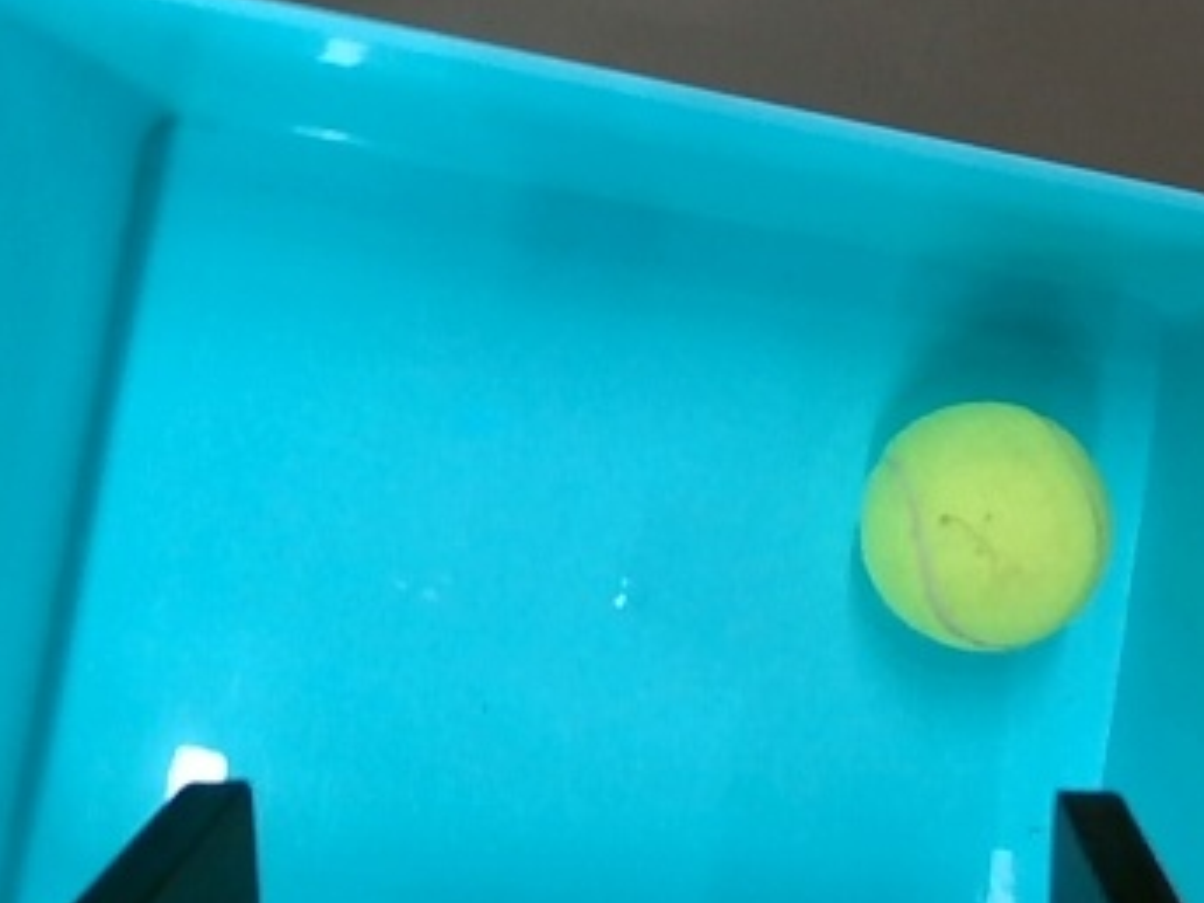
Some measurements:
**Which side edge, right or left, would the yellow-green tennis ball leave the frame through if it took the shortest horizontal path out?**
Right

**Say someone nudges the yellow-green tennis ball straight toward the middle of the picture. Would it slide left or right?**
Left

